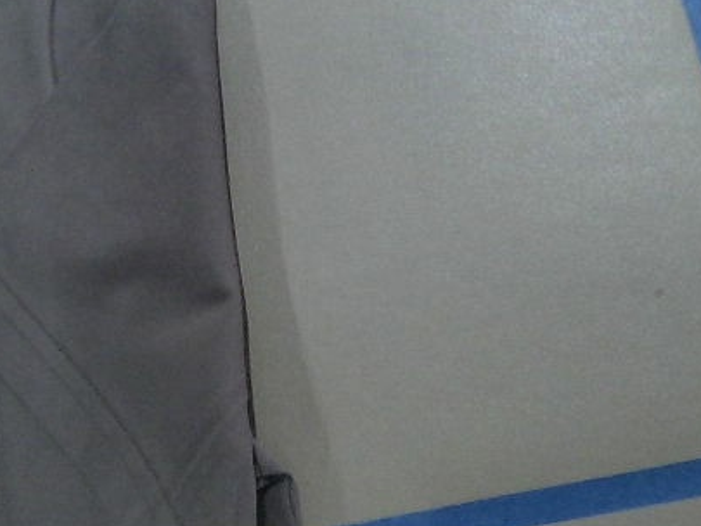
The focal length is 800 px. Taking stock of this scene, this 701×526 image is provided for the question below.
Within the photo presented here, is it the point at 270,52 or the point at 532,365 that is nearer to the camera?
the point at 532,365

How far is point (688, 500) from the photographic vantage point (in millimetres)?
215

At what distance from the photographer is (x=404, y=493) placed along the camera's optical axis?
234mm

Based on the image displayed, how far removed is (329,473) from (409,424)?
0.029 metres

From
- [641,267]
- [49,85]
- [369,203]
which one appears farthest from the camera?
[49,85]

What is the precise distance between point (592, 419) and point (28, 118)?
0.218 metres

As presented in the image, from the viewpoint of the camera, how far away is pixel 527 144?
9.70 inches

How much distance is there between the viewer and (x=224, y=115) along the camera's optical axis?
0.900ft

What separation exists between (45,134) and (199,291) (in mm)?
86

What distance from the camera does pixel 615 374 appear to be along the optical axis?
0.226 m

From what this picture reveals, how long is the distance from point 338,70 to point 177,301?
9.3 centimetres

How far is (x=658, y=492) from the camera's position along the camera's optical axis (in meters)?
0.217

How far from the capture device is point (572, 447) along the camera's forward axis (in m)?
0.225

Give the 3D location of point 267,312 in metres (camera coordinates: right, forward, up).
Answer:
(-0.027, 0.256, -0.016)

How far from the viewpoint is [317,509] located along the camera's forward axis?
23.9cm

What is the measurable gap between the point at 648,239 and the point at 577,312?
2.9 cm

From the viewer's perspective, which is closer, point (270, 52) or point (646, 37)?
point (646, 37)

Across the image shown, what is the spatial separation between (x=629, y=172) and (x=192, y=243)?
5.40 inches

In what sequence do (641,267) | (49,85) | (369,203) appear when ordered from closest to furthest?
(641,267)
(369,203)
(49,85)

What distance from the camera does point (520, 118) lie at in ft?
0.816

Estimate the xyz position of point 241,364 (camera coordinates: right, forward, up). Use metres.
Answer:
(-0.034, 0.246, -0.031)

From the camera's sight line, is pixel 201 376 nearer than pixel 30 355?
Yes

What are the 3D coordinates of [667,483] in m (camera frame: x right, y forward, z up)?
(0.087, 0.217, -0.061)
